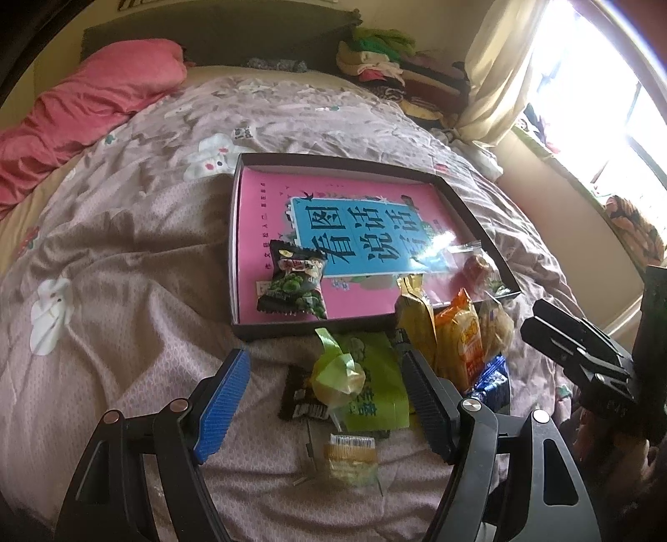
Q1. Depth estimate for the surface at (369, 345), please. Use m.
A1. 0.179 m

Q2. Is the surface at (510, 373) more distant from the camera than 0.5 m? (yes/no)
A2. No

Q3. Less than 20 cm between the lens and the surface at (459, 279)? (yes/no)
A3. No

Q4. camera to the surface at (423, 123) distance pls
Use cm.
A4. 141.4 cm

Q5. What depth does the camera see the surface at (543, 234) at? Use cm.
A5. 120.4 cm

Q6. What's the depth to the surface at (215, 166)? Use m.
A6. 0.283 m

